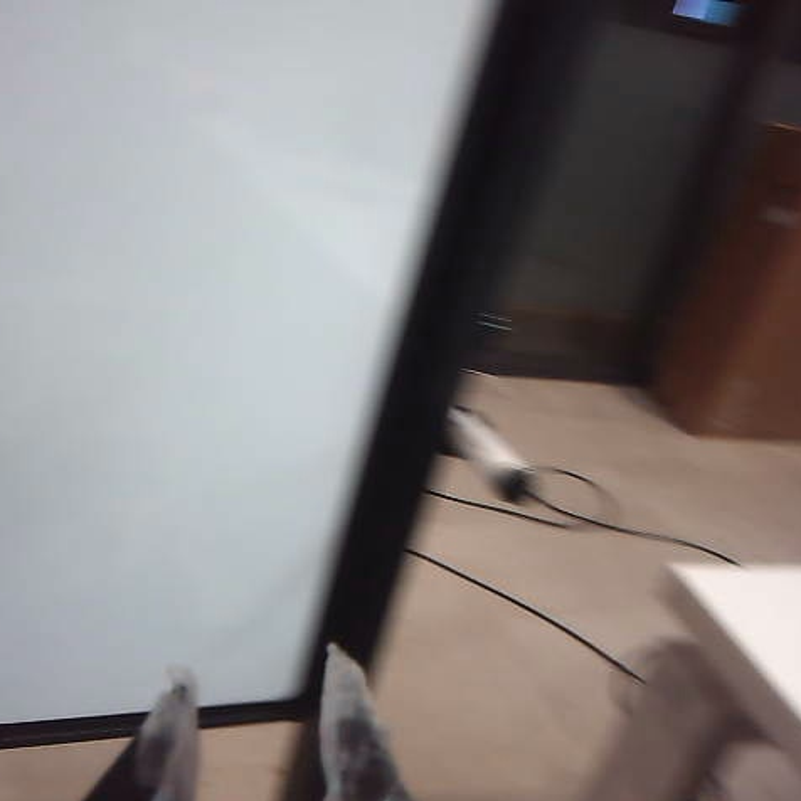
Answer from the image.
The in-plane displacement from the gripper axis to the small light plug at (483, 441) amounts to 0.069 meters right and 0.103 meters down.
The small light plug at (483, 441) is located 0.242 meters from the end effector's fingertips.
